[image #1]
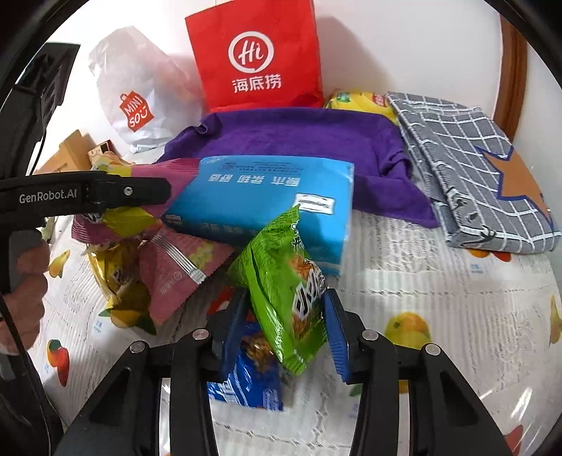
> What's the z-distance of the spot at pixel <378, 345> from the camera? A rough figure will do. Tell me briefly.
The depth is 7 centimeters.
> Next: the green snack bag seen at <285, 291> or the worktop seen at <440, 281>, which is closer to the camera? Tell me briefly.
The green snack bag, I think.
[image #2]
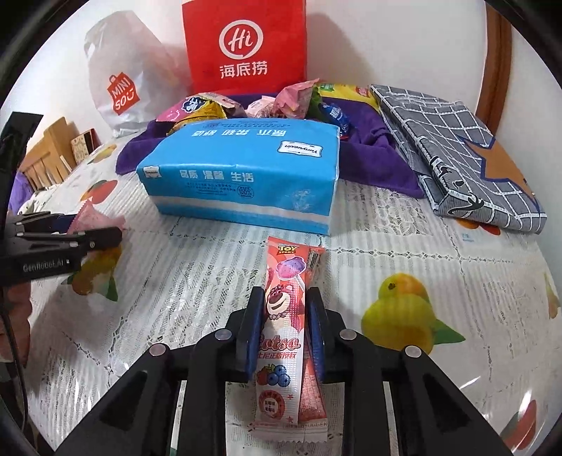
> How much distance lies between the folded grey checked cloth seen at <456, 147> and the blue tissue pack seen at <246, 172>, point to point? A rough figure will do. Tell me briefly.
I'd say 33 centimeters.
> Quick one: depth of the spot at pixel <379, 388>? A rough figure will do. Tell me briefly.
About 5 centimeters.
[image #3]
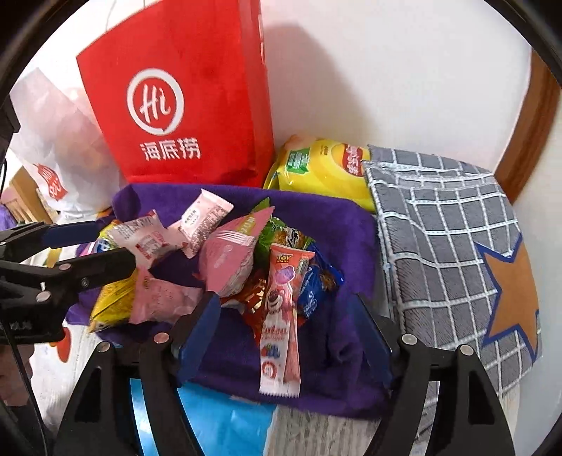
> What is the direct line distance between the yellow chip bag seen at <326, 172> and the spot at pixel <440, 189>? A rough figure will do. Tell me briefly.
16 centimeters or so.
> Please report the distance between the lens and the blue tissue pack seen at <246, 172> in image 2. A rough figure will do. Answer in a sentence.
The blue tissue pack seen at <246, 172> in image 2 sits about 12 centimeters away.
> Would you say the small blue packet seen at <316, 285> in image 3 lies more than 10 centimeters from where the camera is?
Yes
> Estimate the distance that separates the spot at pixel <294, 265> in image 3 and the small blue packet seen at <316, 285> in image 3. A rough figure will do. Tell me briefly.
Straight line: 4 centimeters.
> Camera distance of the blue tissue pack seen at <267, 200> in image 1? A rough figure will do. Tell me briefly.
I'd say 15 centimeters.
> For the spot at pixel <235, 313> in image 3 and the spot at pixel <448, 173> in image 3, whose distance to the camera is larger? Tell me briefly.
I think the spot at pixel <448, 173> in image 3.
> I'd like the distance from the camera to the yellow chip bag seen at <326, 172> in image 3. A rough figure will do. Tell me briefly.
Roughly 25 centimeters from the viewpoint.
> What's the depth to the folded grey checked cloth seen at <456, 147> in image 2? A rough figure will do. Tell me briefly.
Looks like 23 centimeters.
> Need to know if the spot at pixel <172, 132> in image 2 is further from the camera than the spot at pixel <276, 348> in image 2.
Yes
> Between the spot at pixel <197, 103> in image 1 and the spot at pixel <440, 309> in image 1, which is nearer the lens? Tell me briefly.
Pretty sure it's the spot at pixel <440, 309> in image 1.
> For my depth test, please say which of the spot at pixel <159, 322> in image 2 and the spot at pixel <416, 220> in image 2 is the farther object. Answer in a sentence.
The farther one is the spot at pixel <416, 220> in image 2.
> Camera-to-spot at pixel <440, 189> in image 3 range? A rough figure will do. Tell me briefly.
Roughly 23 centimeters.
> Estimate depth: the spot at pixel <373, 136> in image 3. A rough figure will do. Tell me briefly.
I'd say 29 centimeters.
